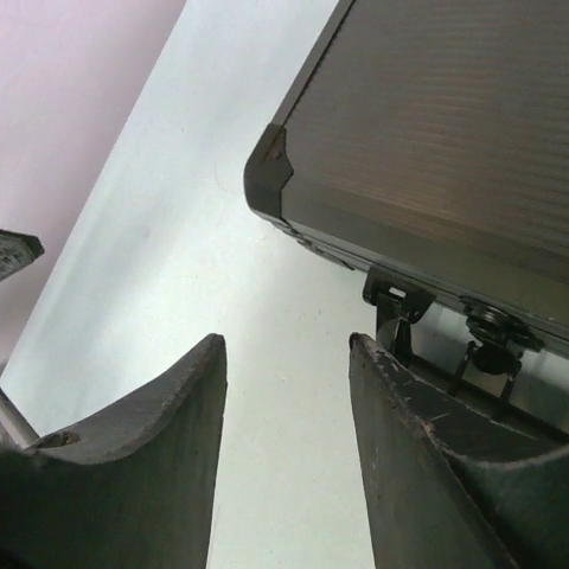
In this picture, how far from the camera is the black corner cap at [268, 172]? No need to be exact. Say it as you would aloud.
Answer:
Twenty-nine centimetres
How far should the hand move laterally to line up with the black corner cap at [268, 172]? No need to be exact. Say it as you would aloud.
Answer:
Left: one centimetre
